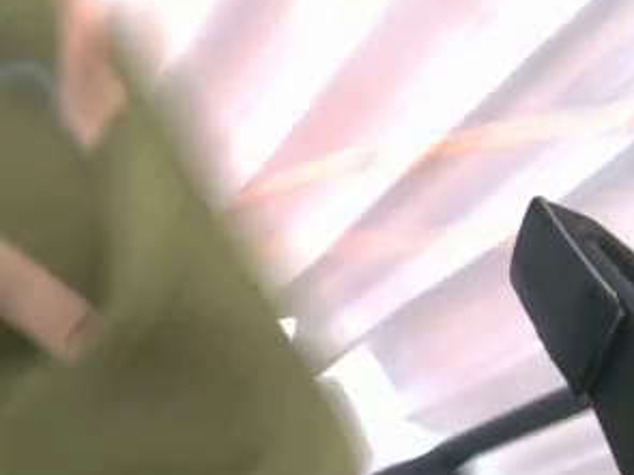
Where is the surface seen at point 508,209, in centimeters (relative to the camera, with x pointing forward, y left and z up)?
(118.4, -29.9, 4.5)

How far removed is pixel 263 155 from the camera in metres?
1.352

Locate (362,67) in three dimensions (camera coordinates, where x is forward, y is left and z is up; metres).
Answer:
(1.169, -0.069, 0.278)

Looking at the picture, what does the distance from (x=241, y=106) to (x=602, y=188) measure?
62.0cm

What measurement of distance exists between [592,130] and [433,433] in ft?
2.462

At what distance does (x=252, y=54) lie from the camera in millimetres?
1247

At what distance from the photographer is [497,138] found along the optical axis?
113.8cm

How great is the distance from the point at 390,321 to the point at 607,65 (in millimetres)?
615

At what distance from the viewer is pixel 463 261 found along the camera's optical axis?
49.84 inches

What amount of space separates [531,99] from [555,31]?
104 mm

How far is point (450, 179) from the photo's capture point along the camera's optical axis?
3.962 ft

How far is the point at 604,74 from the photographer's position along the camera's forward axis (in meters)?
1.028

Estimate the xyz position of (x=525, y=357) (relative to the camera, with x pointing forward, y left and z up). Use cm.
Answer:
(134.9, -37.1, -21.9)

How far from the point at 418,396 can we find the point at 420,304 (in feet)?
0.855

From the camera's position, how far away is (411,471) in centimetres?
63.4

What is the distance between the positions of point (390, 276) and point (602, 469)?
52.8 centimetres

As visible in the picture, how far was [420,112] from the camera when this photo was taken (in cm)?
117.0

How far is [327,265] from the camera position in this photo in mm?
1414
